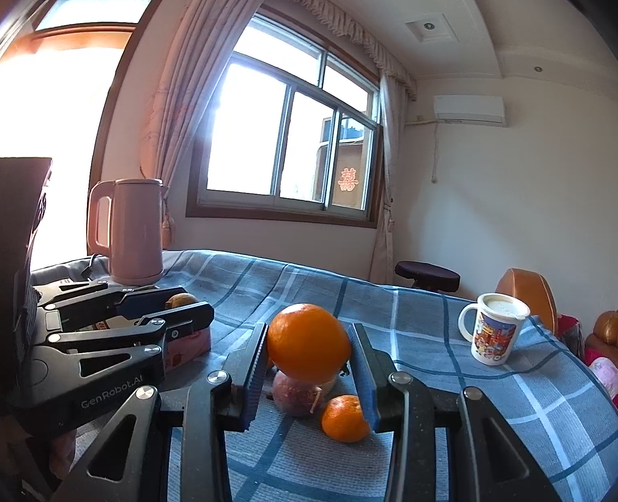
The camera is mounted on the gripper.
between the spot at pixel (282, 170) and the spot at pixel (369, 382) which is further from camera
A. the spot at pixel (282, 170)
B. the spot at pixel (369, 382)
A
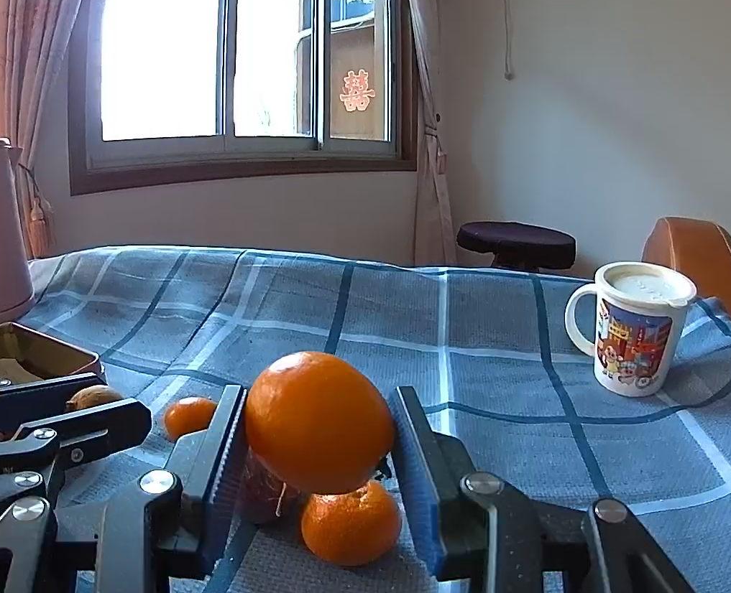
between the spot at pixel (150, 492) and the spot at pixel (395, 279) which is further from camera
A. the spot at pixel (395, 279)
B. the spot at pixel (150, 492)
A
